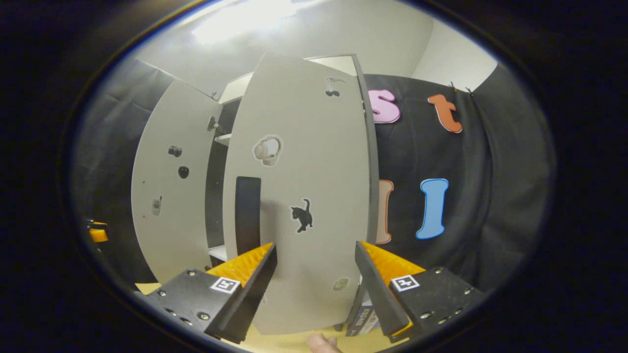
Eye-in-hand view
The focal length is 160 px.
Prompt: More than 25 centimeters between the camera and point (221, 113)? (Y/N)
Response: Y

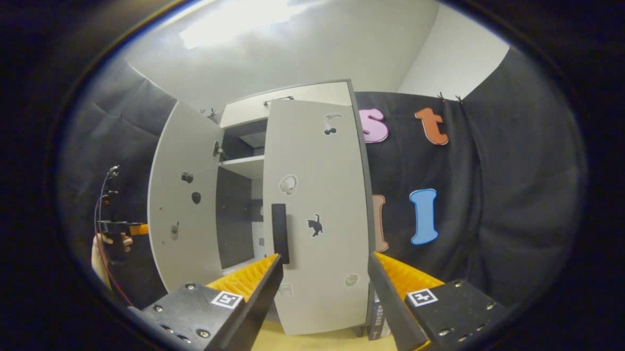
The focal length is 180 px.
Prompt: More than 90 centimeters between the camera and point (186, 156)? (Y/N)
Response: N

